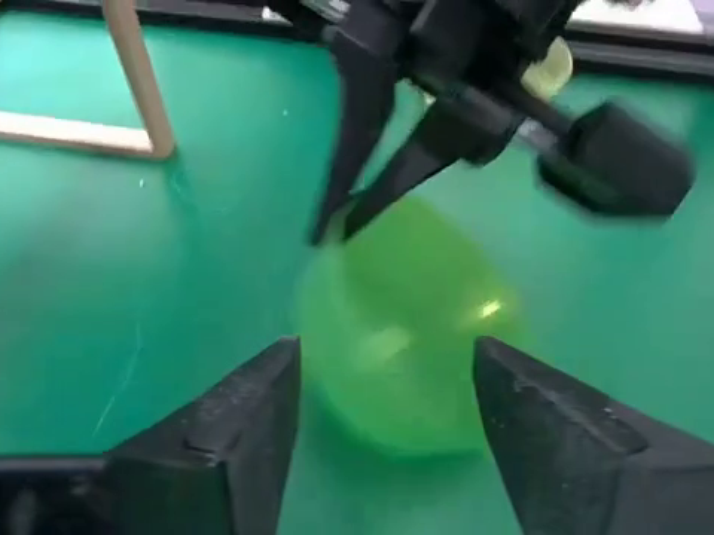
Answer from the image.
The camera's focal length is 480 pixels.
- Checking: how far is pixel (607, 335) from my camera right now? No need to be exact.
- 29 centimetres
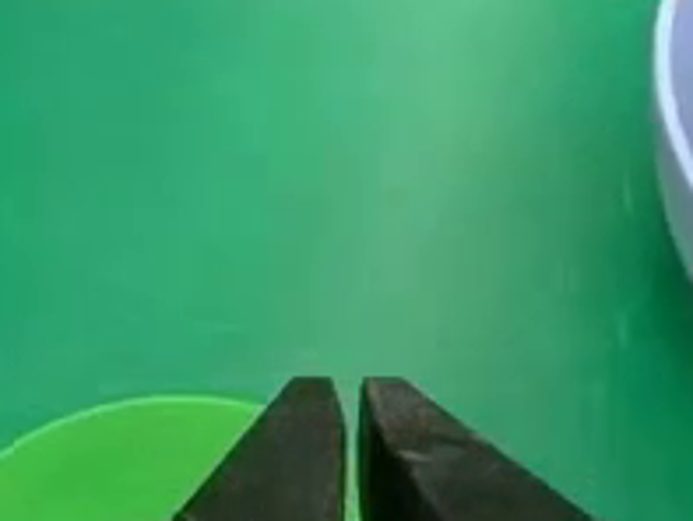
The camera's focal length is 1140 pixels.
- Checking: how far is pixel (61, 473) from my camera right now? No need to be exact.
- 24 centimetres
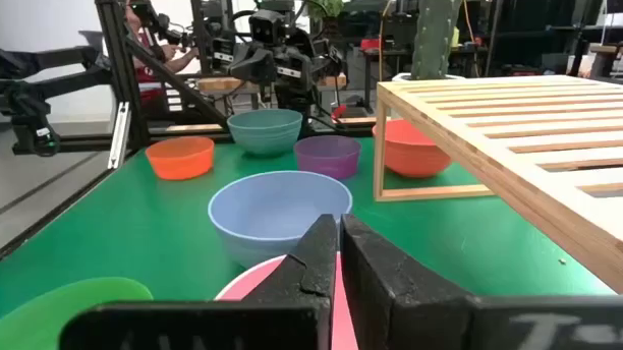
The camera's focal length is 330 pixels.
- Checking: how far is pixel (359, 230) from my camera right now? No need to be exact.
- 9 centimetres
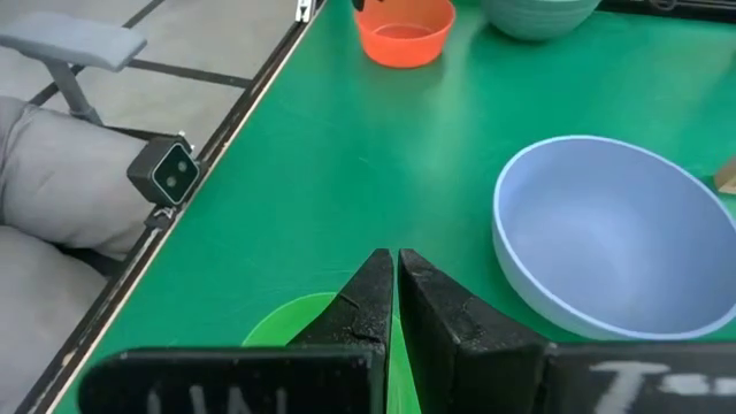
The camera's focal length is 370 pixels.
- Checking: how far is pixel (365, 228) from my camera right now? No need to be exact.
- 34 centimetres
